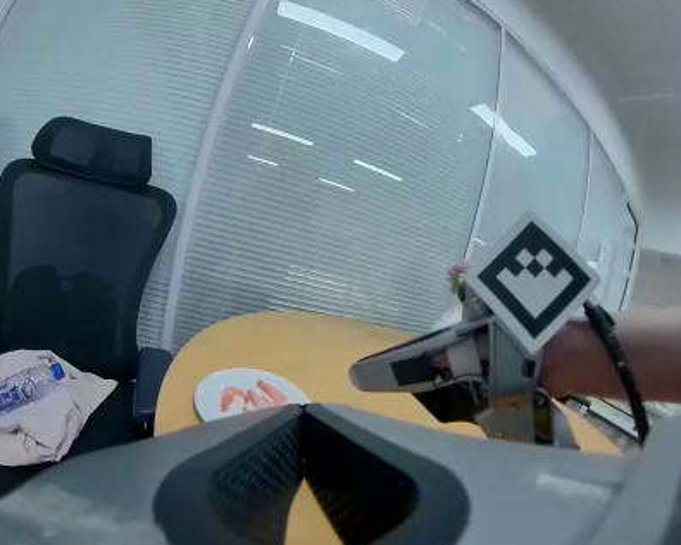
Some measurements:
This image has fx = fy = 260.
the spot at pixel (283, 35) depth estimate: 0.670 metres
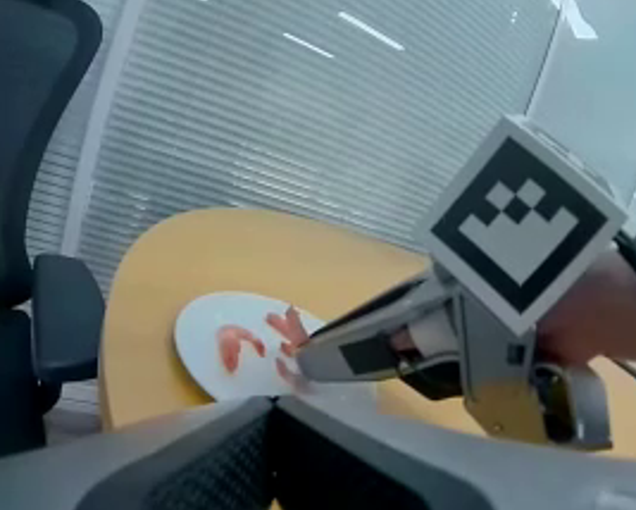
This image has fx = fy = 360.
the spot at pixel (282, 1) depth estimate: 0.618 metres
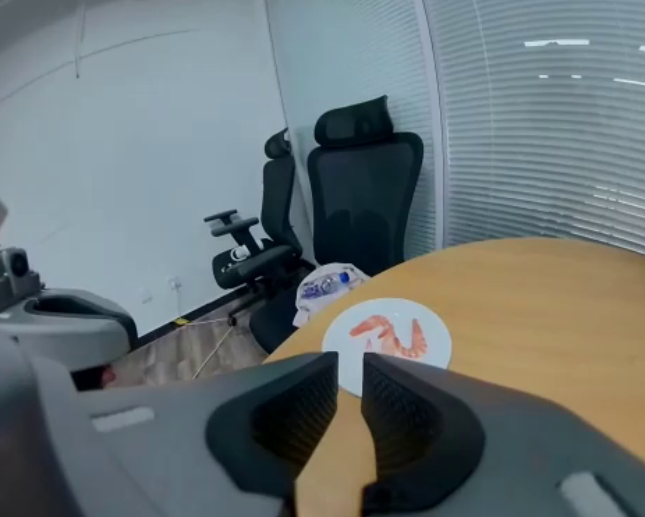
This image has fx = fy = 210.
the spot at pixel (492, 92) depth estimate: 0.351 metres
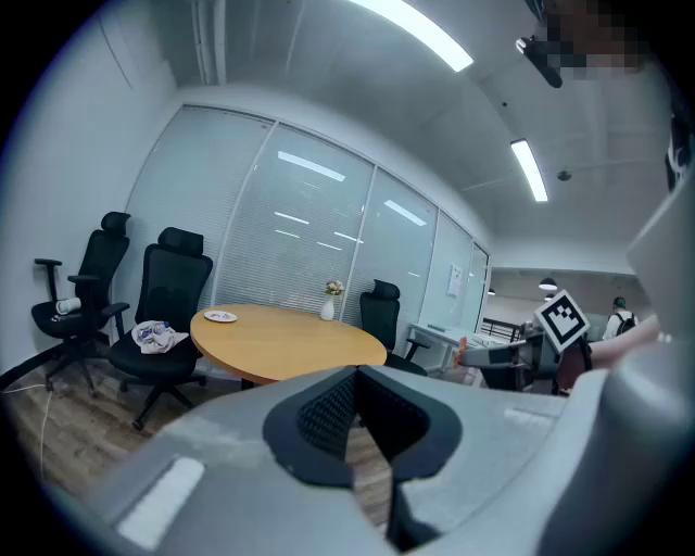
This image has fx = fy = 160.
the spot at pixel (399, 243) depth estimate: 1.696 metres
